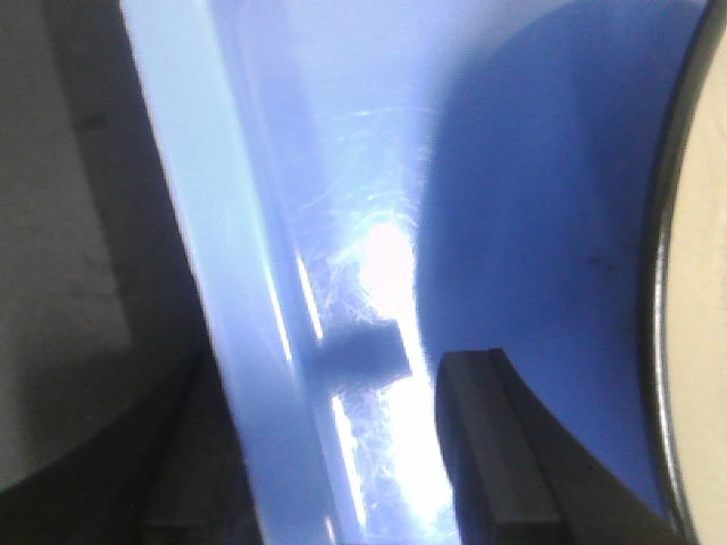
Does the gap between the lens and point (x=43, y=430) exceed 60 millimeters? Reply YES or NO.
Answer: YES.
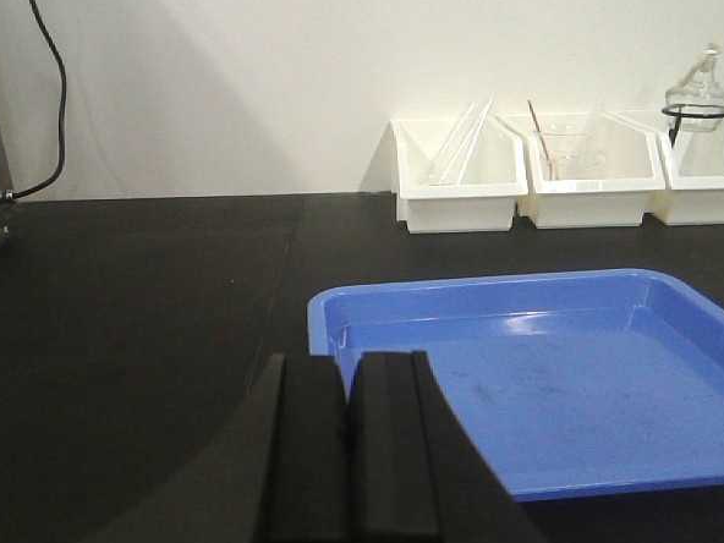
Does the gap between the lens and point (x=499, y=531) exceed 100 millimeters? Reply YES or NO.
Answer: NO.
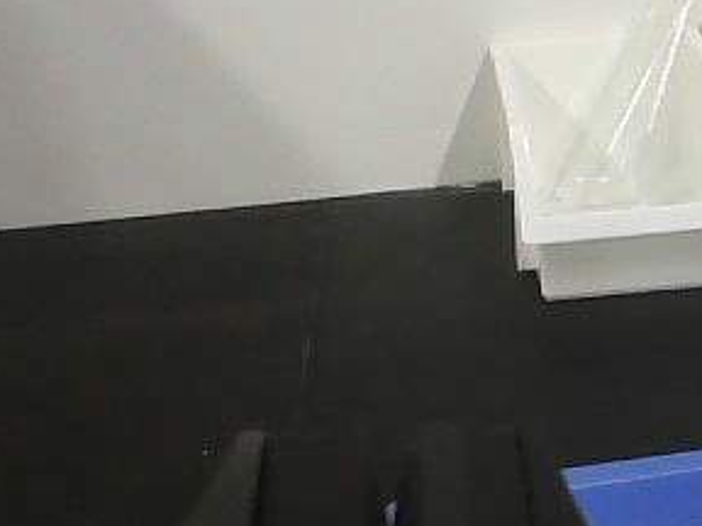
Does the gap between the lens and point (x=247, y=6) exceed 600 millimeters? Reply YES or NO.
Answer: YES.
